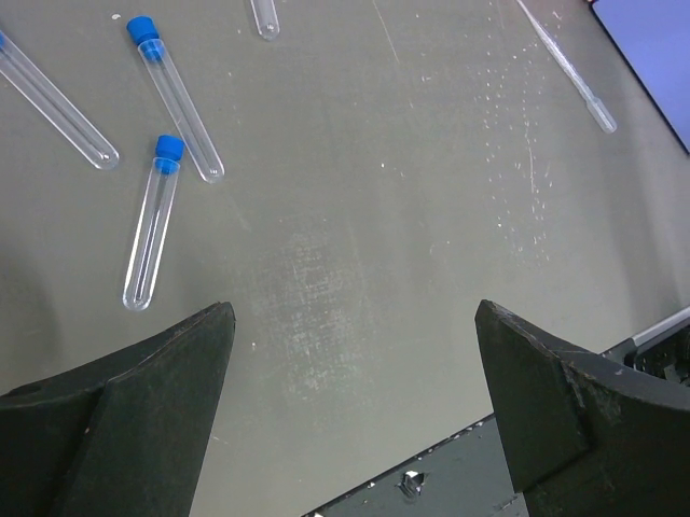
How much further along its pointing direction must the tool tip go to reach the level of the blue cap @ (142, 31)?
It's 0.139 meters.

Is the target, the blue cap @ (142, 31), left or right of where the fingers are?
left

